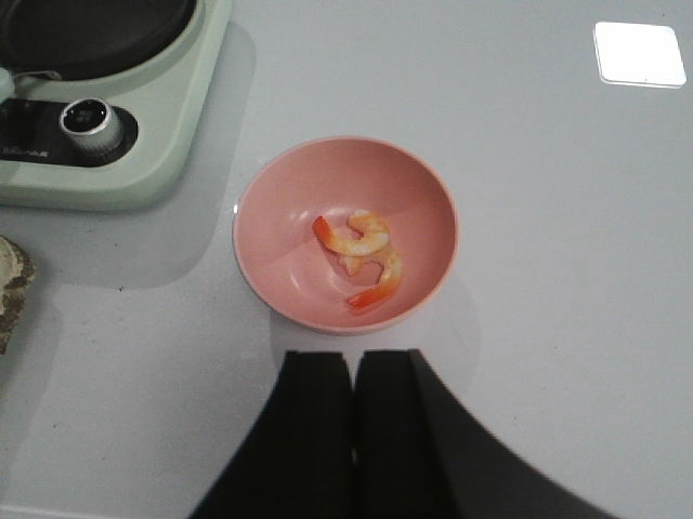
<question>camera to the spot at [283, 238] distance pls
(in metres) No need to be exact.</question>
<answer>Roughly 0.36 m.</answer>
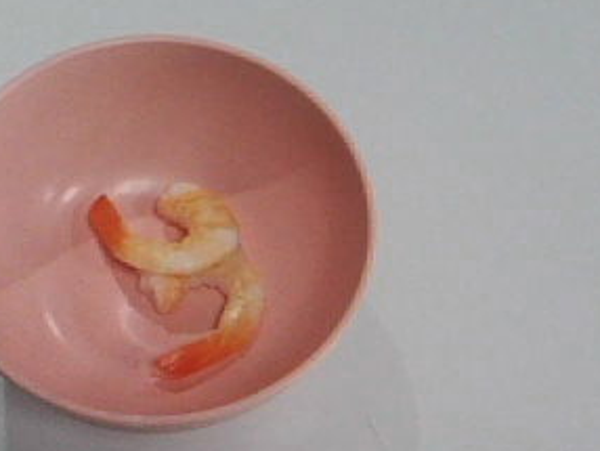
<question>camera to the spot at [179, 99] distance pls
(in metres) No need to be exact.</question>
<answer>Roughly 0.35 m.</answer>
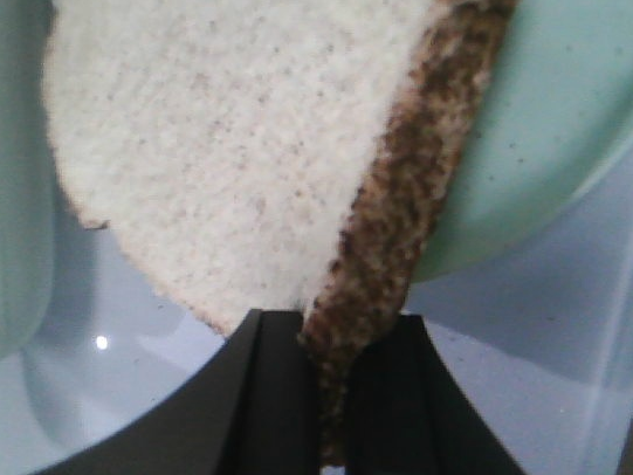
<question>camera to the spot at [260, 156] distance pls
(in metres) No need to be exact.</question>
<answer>Roughly 0.13 m.</answer>
